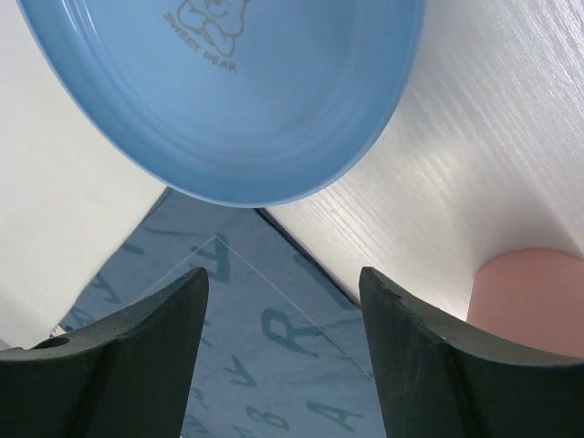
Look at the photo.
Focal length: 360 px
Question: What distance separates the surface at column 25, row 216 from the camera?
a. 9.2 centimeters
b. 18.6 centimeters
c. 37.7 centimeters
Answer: c

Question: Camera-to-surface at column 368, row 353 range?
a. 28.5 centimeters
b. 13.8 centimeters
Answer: a

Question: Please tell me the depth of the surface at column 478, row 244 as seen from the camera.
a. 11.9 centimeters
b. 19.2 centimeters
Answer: b

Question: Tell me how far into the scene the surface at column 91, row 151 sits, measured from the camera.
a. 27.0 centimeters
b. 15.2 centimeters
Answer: a

